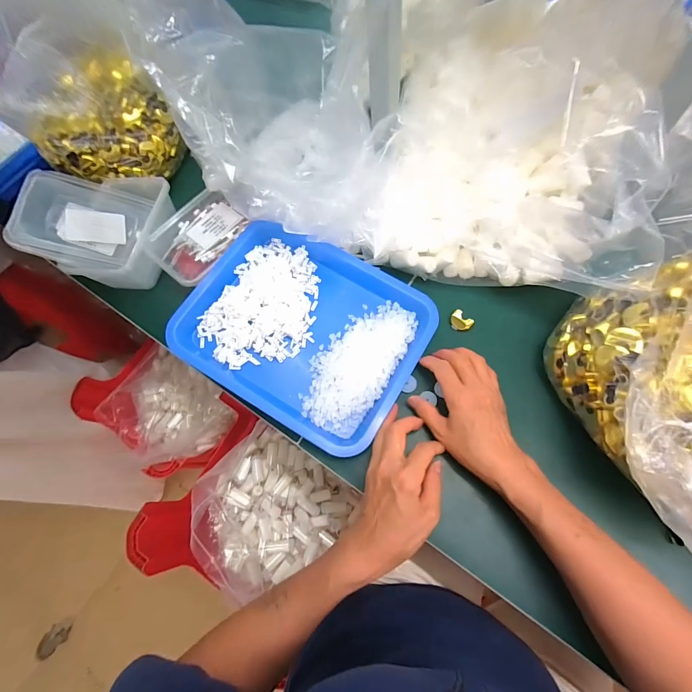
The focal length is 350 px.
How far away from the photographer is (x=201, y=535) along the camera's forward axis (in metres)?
0.584

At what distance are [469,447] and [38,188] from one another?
2.133 ft

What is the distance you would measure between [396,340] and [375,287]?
0.083m

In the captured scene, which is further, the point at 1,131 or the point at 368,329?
the point at 1,131

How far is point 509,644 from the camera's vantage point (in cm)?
39.6

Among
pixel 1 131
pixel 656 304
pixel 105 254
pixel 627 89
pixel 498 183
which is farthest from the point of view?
pixel 1 131

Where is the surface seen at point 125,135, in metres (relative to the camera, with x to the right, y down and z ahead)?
(-0.350, -0.334, 0.551)

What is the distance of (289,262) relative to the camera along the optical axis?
1.527ft

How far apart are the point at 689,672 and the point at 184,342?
0.525 meters

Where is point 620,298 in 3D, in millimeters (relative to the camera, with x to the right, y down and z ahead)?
(268, -46, 340)

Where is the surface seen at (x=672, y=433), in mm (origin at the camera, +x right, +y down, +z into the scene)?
(253, 68, 269)

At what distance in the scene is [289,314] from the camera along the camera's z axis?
17.31 inches

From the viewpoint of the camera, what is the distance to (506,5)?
492 millimetres

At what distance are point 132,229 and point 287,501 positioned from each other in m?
0.555

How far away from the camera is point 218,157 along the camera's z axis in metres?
0.374

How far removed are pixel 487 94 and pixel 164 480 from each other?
1.227 m

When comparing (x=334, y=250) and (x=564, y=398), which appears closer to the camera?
(x=564, y=398)

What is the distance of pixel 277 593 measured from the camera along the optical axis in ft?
1.070

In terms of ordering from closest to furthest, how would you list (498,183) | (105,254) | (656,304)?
(656,304) → (498,183) → (105,254)

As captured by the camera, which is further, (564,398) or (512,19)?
(512,19)

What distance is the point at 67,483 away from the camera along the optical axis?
2.146ft

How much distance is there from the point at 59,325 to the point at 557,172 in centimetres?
145.0

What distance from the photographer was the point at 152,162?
0.576 m
